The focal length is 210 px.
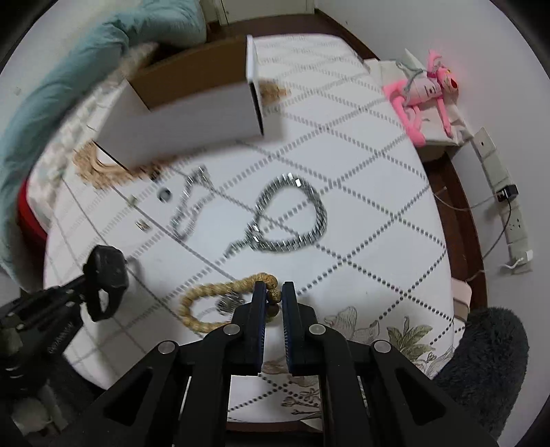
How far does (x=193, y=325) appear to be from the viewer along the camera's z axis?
162 millimetres

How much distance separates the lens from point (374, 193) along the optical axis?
180 millimetres

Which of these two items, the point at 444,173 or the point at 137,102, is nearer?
the point at 137,102

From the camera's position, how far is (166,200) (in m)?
0.203

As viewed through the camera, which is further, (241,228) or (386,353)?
(241,228)

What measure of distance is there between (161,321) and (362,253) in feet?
0.634

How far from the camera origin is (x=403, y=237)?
0.165 metres

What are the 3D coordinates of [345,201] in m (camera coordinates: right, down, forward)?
(0.065, -0.029, 0.181)

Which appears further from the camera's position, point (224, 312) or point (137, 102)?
point (137, 102)

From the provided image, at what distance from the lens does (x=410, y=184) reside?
177 mm

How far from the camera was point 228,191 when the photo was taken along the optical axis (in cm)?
19.7

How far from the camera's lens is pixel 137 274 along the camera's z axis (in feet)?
0.606

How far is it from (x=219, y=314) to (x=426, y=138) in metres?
0.671

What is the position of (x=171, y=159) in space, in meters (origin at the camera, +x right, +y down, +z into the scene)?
(-0.119, -0.087, 0.218)

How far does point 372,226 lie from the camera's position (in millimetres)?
172

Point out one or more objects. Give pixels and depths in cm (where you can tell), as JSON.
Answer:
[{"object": "power strip", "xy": [516, 228]}, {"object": "tan bead bracelet", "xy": [213, 292]}, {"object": "pink plush toy", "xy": [426, 89], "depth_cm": 42.6}, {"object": "ring", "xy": [164, 194]}, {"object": "dark fluffy rug", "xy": [488, 361]}, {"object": "thick silver chain", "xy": [292, 213]}]

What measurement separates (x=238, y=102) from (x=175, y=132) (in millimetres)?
74

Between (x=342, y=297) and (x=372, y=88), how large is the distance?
272mm
